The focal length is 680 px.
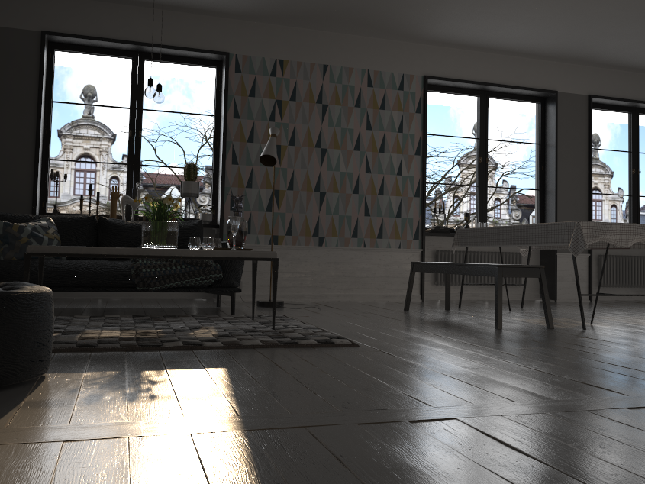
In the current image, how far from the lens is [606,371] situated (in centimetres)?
300

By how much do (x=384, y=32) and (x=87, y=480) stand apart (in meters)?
6.72

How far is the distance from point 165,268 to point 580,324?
10.7 feet

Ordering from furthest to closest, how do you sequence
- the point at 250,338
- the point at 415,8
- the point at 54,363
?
the point at 415,8 > the point at 250,338 > the point at 54,363

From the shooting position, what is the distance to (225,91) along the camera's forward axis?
23.3 feet

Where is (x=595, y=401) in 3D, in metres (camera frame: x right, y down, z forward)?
(0.95, 0.55, 2.33)

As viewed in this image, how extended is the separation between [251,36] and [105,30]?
1.48m

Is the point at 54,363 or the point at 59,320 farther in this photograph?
the point at 59,320

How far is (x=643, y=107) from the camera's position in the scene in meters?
8.84

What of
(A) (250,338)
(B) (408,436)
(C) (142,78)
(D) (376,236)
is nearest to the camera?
(B) (408,436)

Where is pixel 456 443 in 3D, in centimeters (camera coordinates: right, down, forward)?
(35, 53, 179)

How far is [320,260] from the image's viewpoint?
7.41 m

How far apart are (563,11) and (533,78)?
1.66 m

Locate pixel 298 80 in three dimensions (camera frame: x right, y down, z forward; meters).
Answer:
(-0.26, -1.78, 7.37)

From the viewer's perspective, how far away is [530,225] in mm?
5402

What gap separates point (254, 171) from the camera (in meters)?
7.23

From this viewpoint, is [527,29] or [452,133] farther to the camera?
[452,133]

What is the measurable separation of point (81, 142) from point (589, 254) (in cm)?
3244

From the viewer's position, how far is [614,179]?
1793 inches

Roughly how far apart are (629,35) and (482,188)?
2359 millimetres

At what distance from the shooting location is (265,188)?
7.25 metres

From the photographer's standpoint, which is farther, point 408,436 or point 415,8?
point 415,8

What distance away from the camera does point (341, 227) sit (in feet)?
24.6
